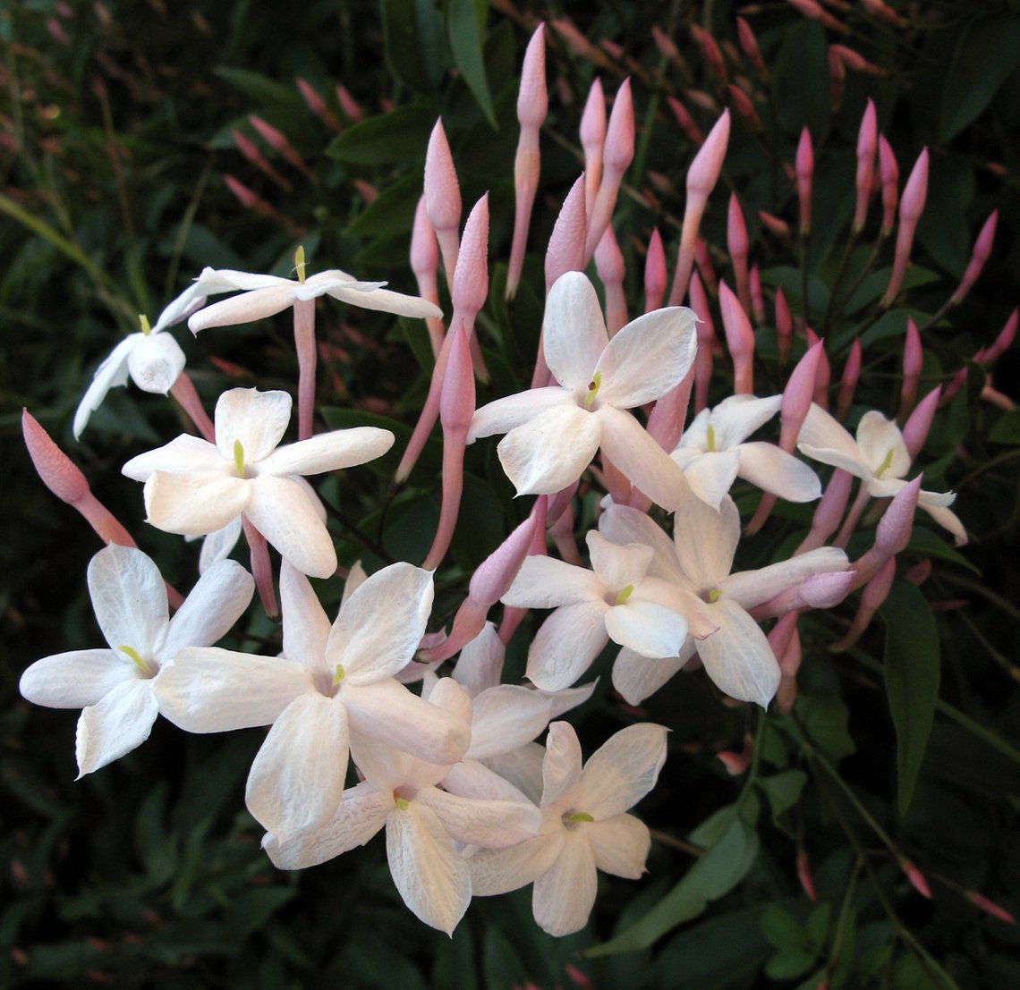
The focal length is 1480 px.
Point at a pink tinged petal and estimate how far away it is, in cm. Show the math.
Location: (228, 689)
Endpoints: (157, 693), (314, 685)
Size in the image = sqrt((314 - 157)^2 + (693 - 685)^2) = 157 px
Actual size ≈ 1.1 cm
Depth = focal length * actual size / size in the image = 1480 * 1.1 / 157 = 10.4 cm
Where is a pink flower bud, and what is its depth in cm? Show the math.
Location: (865, 163)
Endpoints: (859, 232), (870, 100)
Size in the image = sqrt((870 - 859)^2 + (232 - 100)^2) = 132 px
Actual size ≈ 1.3 cm
Depth = focal length * actual size / size in the image = 1480 * 1.3 / 132 = 14.6 cm
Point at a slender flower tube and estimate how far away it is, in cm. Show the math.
Location: (526, 150)
Endpoints: (512, 297), (539, 26)
Size in the image = sqrt((539 - 512)^2 + (297 - 26)^2) = 272 px
Actual size ≈ 2.6 cm
Depth = focal length * actual size / size in the image = 1480 * 2.6 / 272 = 14.1 cm
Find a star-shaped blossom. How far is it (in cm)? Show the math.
Location: (320, 696)
Endpoints: (186, 729), (424, 628)
Size in the image = sqrt((424 - 186)^2 + (729 - 628)^2) = 259 px
Actual size ≈ 1.9 cm
Depth = focal length * actual size / size in the image = 1480 * 1.9 / 259 = 10.9 cm
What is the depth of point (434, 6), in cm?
17.2
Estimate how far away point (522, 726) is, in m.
0.11
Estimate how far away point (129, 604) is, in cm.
11.7
